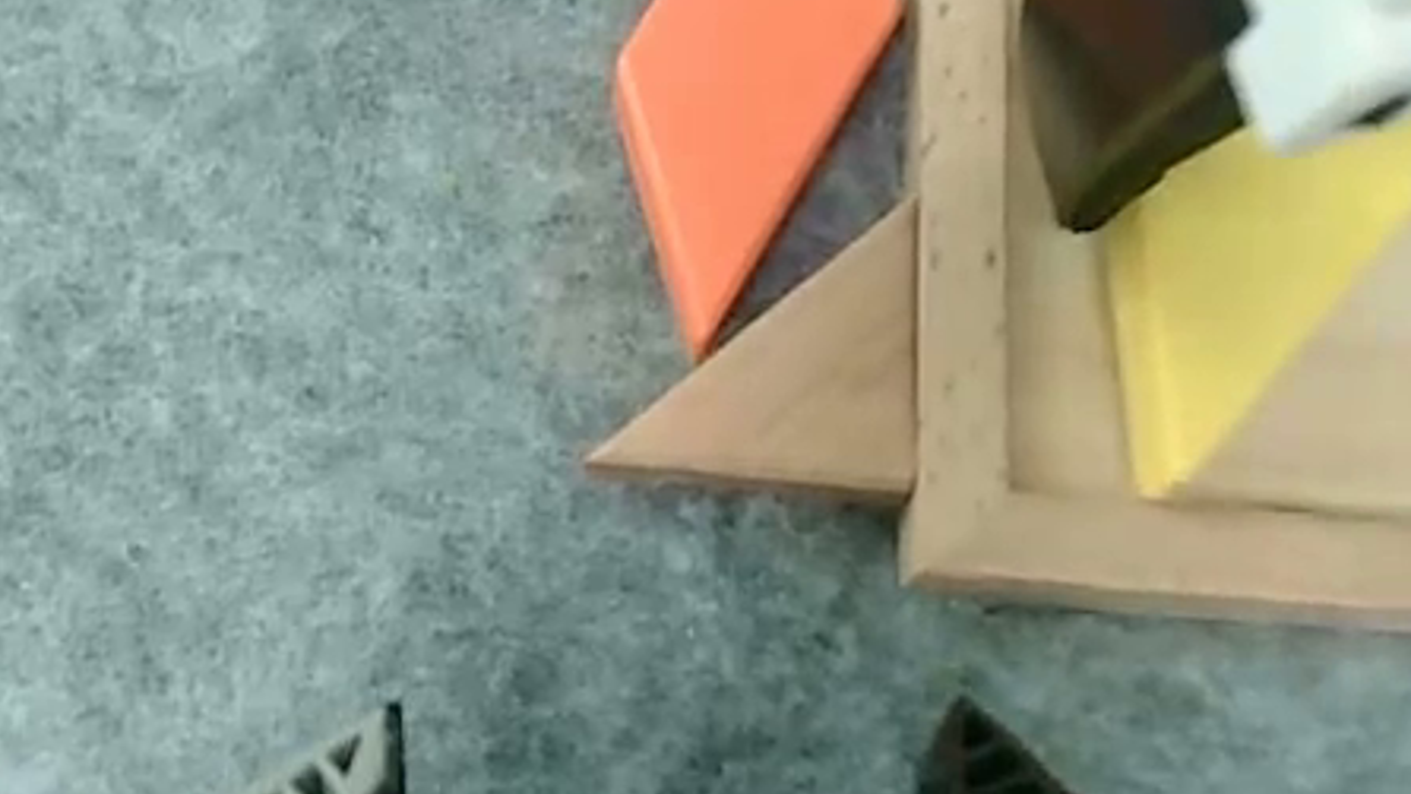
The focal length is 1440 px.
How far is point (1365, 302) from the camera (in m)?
0.145
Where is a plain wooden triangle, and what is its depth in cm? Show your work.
Pixel: (792, 400)
Endpoints: (745, 326), (888, 504)
Size in the image = sqrt((888 - 745)^2 + (504 - 326)^2) = 228 px
Real size: about 2.2 cm
Depth = focal length * real size / size in the image = 1440 * 2.2 / 228 = 13.9 cm
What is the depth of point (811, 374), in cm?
13.9
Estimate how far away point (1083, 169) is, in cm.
13.0
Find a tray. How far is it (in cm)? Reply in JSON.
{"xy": [960, 279], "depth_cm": 14.2}
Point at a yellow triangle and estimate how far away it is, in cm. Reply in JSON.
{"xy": [1263, 267], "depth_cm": 12.3}
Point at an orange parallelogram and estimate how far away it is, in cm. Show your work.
Pixel: (760, 58)
Endpoints: (643, 10), (842, 126)
Size in the image = sqrt((842 - 643)^2 + (126 - 10)^2) = 230 px
Real size: about 2.4 cm
Depth = focal length * real size / size in the image = 1440 * 2.4 / 230 = 15.0 cm
